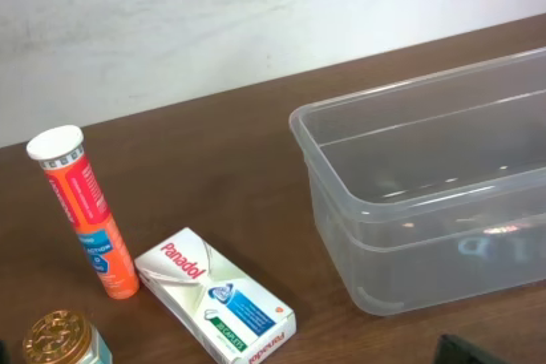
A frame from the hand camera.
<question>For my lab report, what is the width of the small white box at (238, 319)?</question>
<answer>5.2 centimetres</answer>
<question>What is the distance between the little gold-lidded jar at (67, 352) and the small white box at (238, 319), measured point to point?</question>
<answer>10.1 centimetres</answer>
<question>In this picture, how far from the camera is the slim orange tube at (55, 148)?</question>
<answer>25.5 centimetres</answer>
